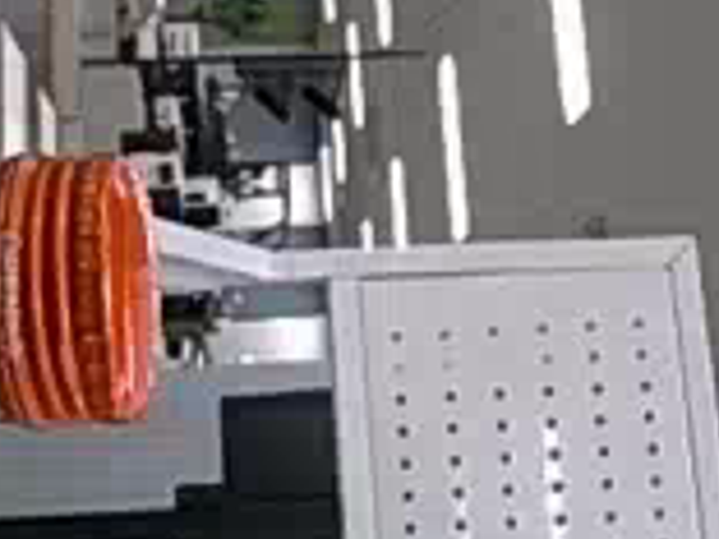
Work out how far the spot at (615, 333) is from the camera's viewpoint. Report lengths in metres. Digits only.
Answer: 0.534
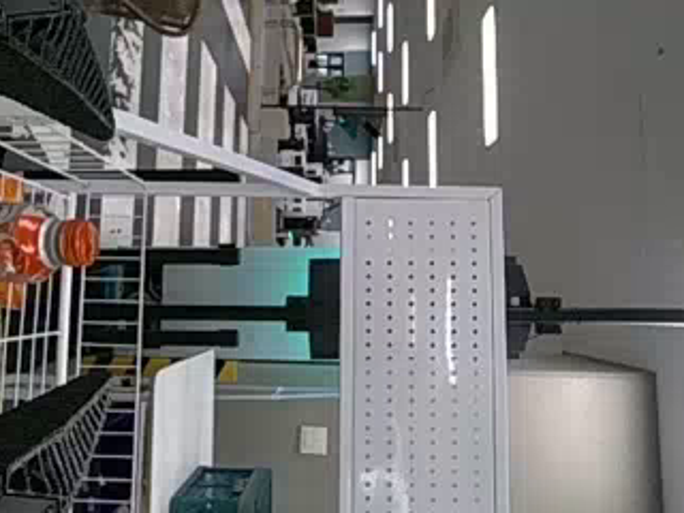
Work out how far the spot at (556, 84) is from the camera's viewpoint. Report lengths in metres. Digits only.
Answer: 3.131
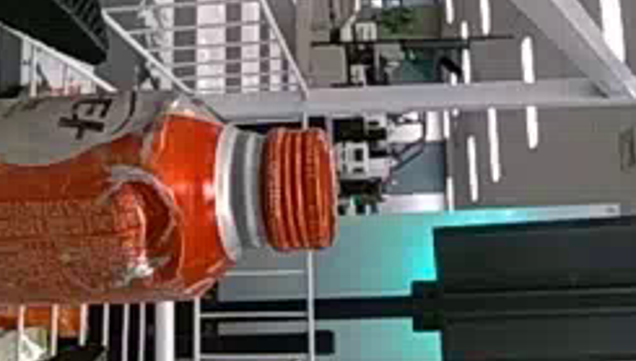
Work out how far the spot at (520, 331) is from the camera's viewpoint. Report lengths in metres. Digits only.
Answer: 1.244
